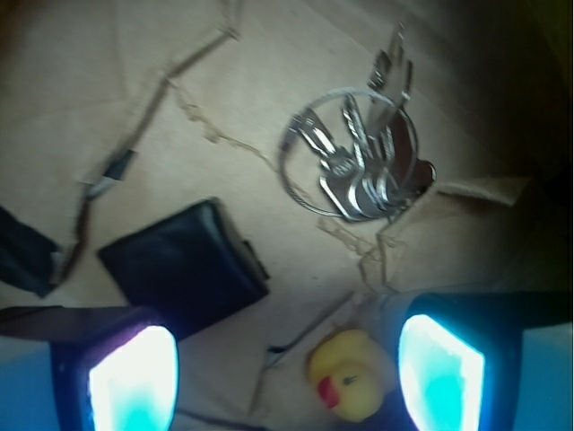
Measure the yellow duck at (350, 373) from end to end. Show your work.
Physical size ≈ 3.0 cm
Edge pixels: (321, 344), (381, 405)
Size in the image = √((381 − 321)² + (405 − 344)²) = 86 px
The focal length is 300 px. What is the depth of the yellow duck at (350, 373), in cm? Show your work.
Distance from the camera = focal length × physical size / size in the image = 300 × 3.0 / 86 = 10.5 cm
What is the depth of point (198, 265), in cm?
10.3
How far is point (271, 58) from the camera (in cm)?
11.9
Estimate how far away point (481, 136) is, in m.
0.12
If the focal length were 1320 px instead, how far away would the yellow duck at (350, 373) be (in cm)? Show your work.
Distance from the camera = focal length × physical size / size in the image = 1320 × 3.0 / 86 = 46.0 cm
